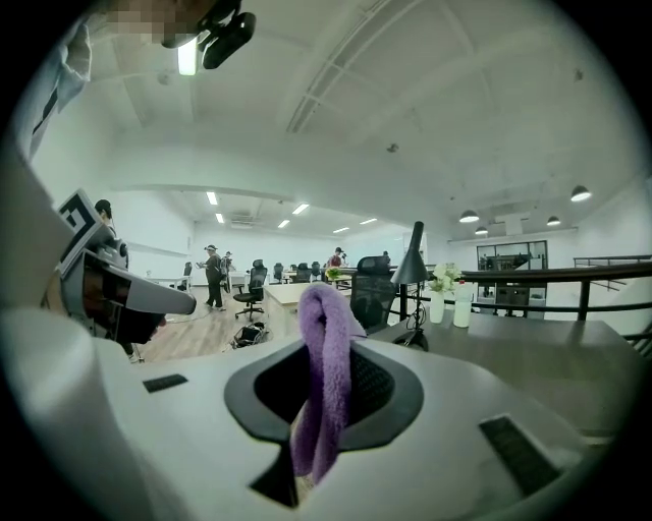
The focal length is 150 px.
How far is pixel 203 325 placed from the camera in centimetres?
213.3

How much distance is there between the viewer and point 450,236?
5465mm

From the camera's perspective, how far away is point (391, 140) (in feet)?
7.79

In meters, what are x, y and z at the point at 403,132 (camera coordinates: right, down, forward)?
(1.385, -2.230, 2.138)

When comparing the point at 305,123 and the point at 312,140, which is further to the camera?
the point at 312,140

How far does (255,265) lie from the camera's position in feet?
10.33

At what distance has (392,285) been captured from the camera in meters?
1.17

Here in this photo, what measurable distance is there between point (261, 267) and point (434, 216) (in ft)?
17.70

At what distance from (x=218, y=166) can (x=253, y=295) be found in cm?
237.7

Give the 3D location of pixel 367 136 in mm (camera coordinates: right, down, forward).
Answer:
(752, -2236, 2383)

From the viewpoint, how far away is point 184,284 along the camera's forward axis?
10.997 feet

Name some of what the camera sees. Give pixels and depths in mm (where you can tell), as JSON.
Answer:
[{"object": "cloth", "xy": [324, 382]}, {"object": "lamp", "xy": [412, 272], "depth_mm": 507}]

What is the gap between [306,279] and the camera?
387.2 cm

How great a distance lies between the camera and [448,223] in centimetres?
509.3

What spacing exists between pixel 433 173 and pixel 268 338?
4.76m

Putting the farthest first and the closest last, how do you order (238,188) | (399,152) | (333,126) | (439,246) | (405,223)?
(439,246) → (405,223) → (399,152) → (333,126) → (238,188)

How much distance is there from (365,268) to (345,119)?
8.253 feet

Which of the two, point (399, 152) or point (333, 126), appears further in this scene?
point (399, 152)
